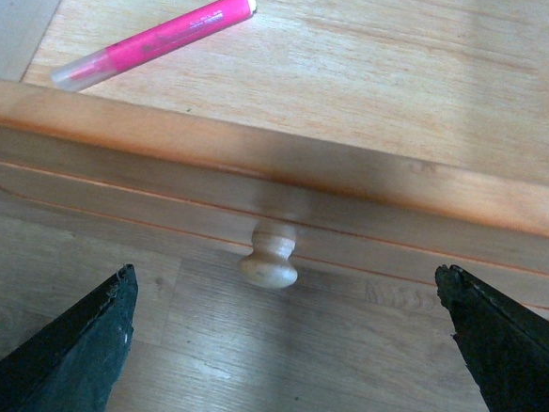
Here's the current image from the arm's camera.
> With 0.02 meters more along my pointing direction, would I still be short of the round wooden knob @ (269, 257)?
yes
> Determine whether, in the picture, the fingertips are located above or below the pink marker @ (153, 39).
The fingertips appear below the pink marker @ (153, 39) in the picture.
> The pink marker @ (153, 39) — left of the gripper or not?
yes
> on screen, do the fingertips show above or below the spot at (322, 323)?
The fingertips appear above the spot at (322, 323) in the picture.
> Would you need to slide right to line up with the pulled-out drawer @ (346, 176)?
yes
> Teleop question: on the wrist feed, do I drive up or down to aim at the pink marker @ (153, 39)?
Up, in its own frame.
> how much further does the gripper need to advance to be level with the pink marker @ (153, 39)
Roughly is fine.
About 0.16 meters.
